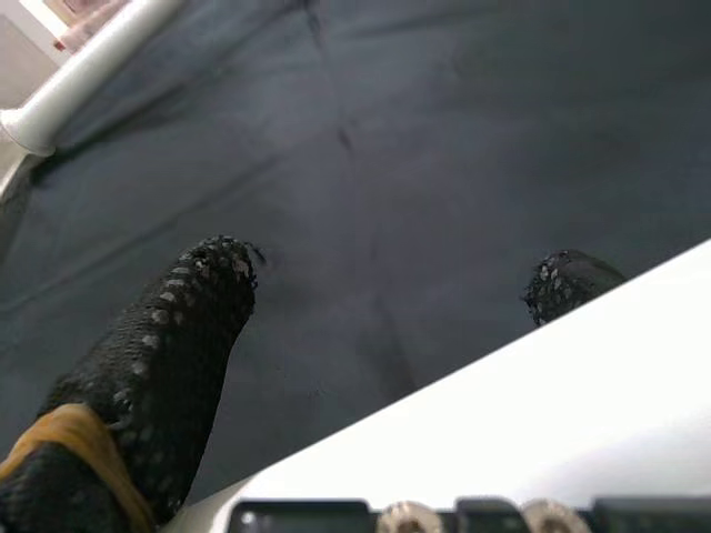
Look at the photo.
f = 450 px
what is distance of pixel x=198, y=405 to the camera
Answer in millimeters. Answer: 67 millimeters
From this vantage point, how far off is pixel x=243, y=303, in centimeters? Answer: 9.0 centimeters
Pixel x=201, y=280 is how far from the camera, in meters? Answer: 0.080 meters
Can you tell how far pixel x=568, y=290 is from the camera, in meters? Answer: 0.090 meters
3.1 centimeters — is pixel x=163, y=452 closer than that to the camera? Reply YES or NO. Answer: NO
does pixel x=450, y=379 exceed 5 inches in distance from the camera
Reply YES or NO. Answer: NO
